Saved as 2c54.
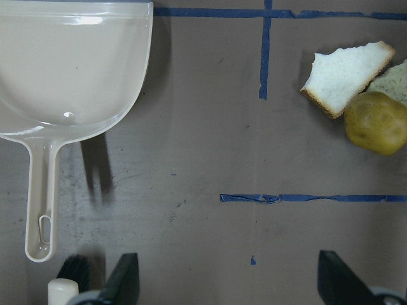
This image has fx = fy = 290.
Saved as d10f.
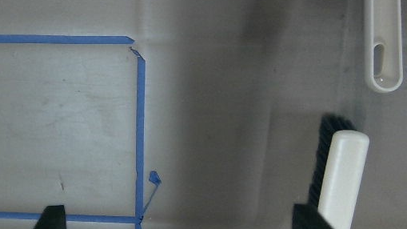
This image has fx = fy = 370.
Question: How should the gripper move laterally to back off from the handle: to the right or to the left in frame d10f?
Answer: left

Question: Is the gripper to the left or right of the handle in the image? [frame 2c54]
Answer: right

